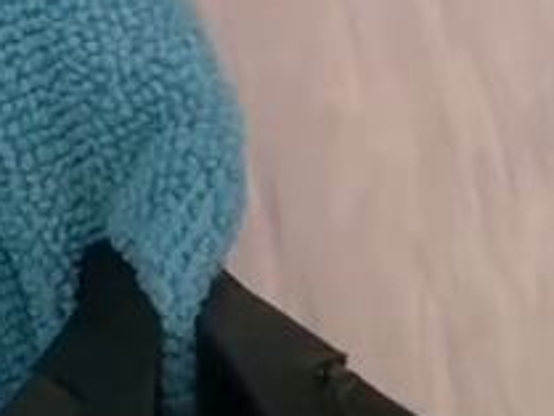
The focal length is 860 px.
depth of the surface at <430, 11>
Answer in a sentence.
The depth of the surface at <430, 11> is 13.2 centimetres.

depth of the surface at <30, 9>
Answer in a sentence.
The depth of the surface at <30, 9> is 9.2 centimetres.

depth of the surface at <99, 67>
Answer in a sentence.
The depth of the surface at <99, 67> is 9.4 centimetres.

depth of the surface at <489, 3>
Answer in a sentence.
The depth of the surface at <489, 3> is 13.6 centimetres.

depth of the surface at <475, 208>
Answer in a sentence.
The depth of the surface at <475, 208> is 13.0 centimetres.

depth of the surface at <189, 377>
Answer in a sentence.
The depth of the surface at <189, 377> is 8.8 centimetres.

